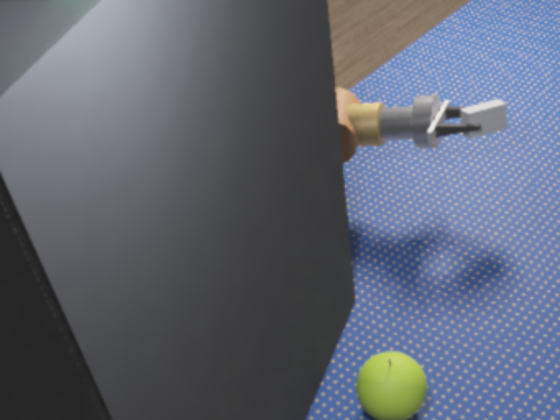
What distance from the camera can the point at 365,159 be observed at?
4.247ft

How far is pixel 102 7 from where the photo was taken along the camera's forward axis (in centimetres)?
47.3

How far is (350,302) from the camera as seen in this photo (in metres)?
1.041

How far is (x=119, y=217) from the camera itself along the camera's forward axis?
51.2cm

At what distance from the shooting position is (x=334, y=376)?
973 mm

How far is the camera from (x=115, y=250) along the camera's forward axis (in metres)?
0.512

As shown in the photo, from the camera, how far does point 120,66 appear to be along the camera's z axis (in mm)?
496

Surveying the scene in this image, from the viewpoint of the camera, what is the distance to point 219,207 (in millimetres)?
643

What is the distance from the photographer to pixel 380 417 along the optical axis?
2.906 ft

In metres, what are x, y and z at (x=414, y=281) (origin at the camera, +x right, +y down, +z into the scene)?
(0.175, 0.093, 1.078)
